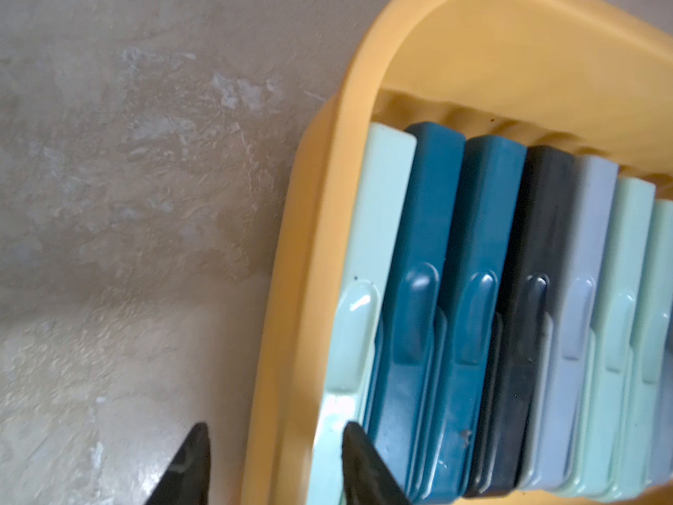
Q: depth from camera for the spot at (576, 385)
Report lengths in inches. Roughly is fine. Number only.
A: 7
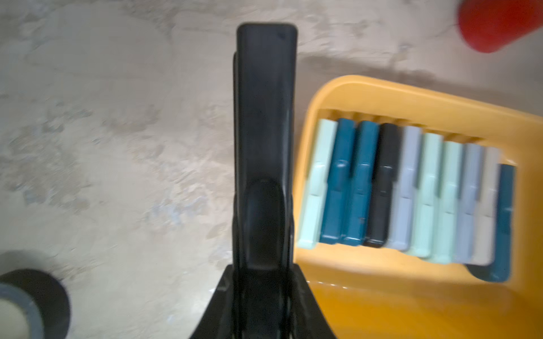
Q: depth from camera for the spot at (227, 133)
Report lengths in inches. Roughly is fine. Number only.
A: 10
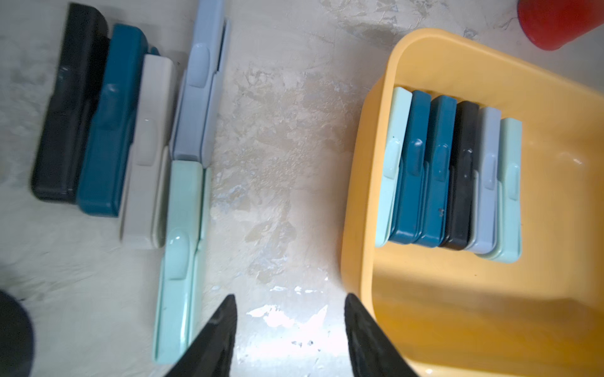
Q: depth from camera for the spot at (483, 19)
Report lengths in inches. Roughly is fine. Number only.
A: 11
